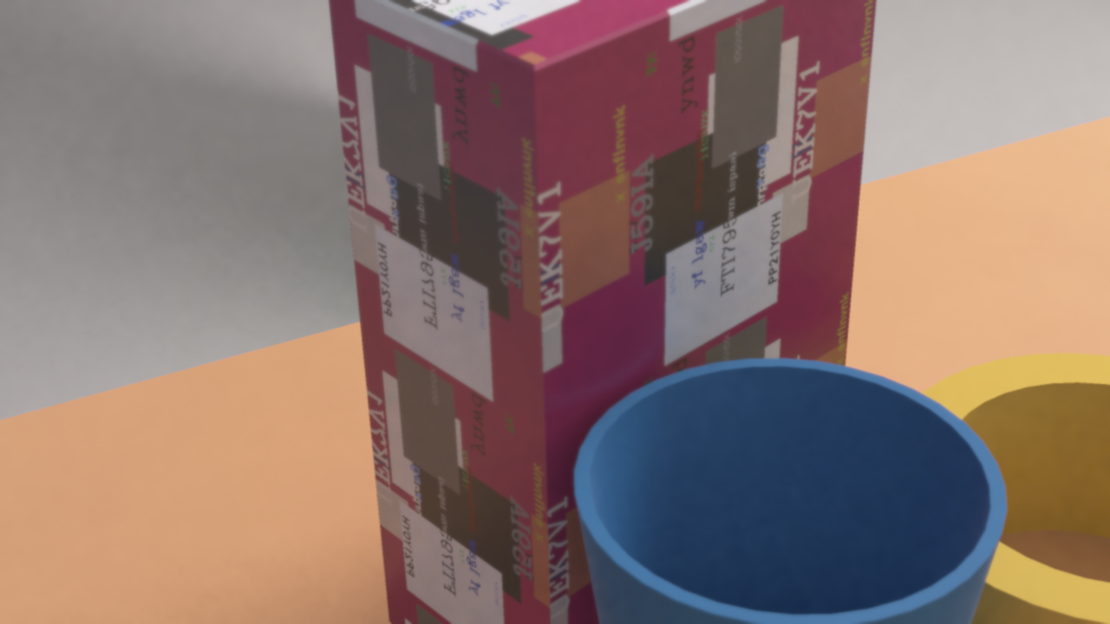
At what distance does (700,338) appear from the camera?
0.373 metres

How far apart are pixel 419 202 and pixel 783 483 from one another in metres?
0.102

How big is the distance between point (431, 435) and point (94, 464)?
0.153 m

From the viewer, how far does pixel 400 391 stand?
385 millimetres

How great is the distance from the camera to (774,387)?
0.369 m

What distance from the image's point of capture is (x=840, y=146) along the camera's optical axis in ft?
1.252

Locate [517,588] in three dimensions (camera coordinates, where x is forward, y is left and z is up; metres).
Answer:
(0.381, 0.008, -0.061)

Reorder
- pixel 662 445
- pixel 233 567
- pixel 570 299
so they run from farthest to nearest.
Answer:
pixel 233 567
pixel 662 445
pixel 570 299

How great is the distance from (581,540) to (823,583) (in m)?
0.057

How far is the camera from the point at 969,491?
342mm

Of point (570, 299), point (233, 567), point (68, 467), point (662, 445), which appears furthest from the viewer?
point (68, 467)

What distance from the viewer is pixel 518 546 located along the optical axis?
14.70 inches

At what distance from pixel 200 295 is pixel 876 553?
5.087 ft

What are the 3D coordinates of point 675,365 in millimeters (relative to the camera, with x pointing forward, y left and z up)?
(370, -26, -11)

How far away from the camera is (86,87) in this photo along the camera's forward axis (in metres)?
2.301

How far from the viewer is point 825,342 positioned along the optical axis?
1.344 ft

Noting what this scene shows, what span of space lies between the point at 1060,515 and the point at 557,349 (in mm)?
184

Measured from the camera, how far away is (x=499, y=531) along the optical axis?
0.377 m

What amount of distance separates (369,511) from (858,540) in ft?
0.497

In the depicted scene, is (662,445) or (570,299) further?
(662,445)

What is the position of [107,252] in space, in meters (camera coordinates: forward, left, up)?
(1.936, 0.500, 0.066)

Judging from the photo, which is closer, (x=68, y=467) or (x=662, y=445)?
(x=662, y=445)

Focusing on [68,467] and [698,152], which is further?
[68,467]
